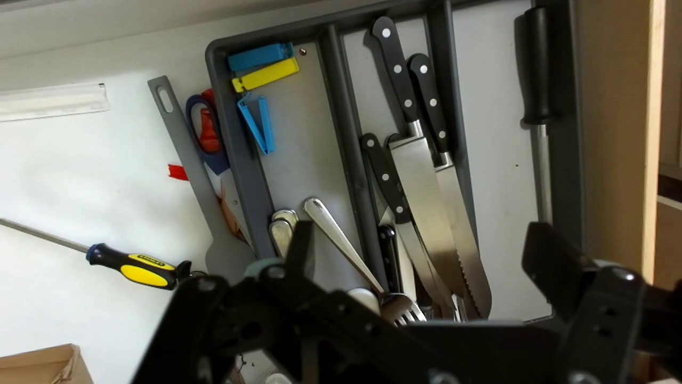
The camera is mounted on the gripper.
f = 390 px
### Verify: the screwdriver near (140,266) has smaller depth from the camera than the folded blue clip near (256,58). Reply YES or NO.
NO.

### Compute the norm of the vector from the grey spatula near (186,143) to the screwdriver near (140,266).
Straight line: 14.1 cm.

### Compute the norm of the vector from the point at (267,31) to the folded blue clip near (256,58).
About 3.0 cm apart.

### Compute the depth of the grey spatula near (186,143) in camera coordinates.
About 39.0 cm from the camera.

